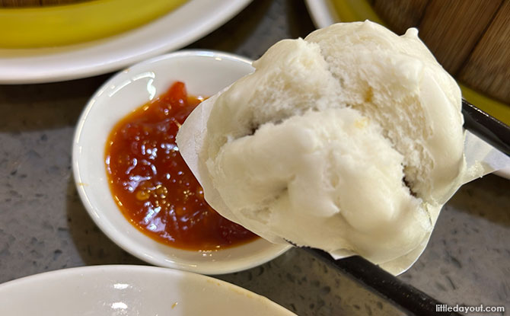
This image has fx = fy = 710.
**Determine the physical width of the bun with paper liner @ (339, 142). Give it in inches. Number only.**
3

**Any idea how wide the white bowl @ (122, 103) is? Give it in inches. Number only.**
3

